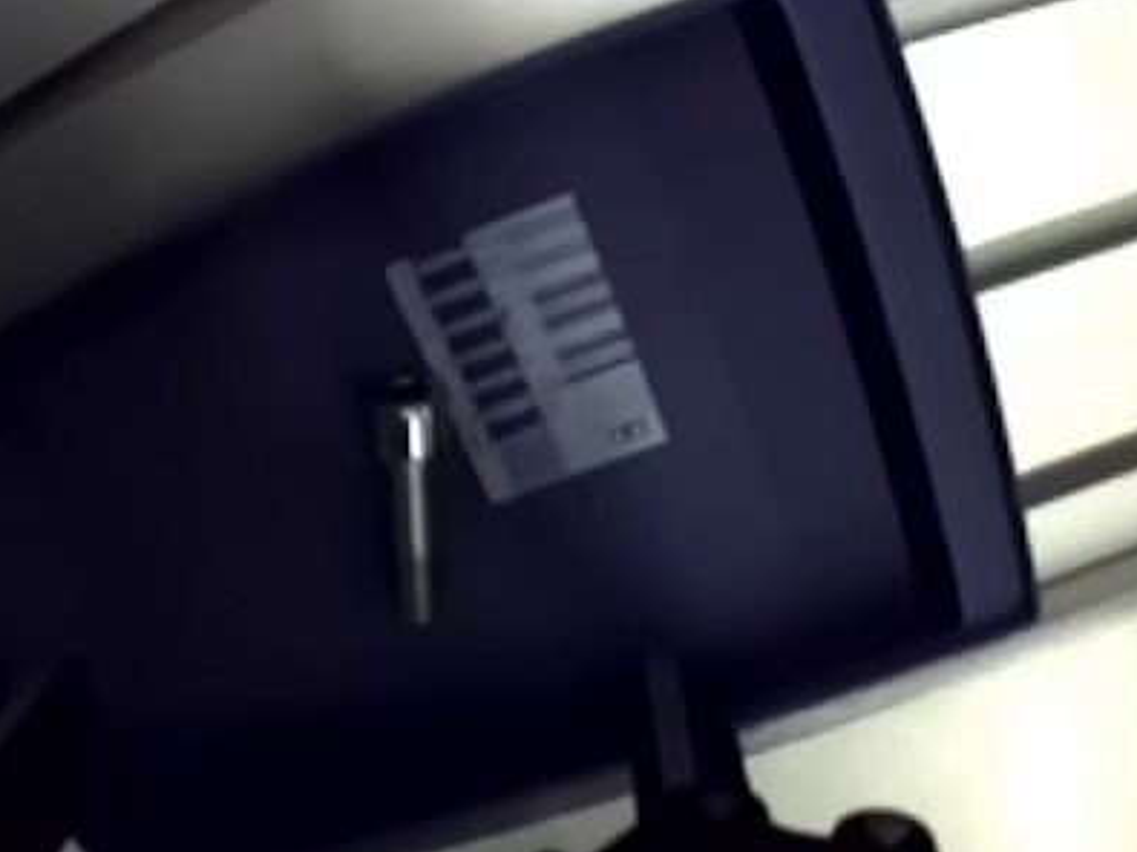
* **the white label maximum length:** 4.9 centimetres.
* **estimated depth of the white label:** 19.1 centimetres.
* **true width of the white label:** 3.5 centimetres.
